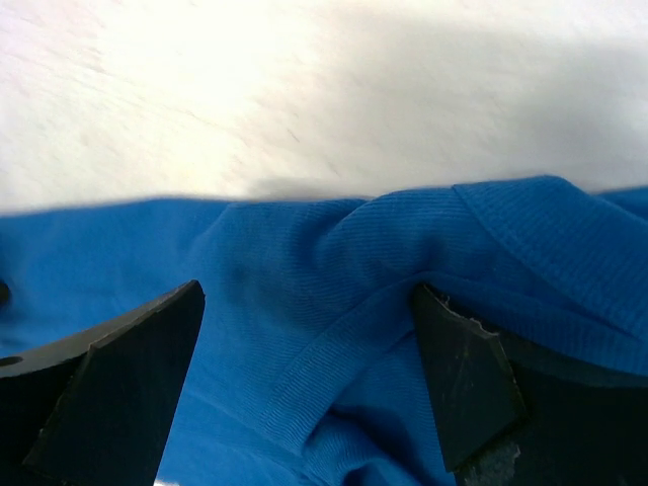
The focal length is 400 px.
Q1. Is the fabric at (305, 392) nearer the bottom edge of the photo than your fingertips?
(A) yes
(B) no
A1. A

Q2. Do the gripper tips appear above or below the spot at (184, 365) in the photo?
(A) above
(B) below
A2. A

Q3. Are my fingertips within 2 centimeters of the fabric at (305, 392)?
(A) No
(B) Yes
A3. A

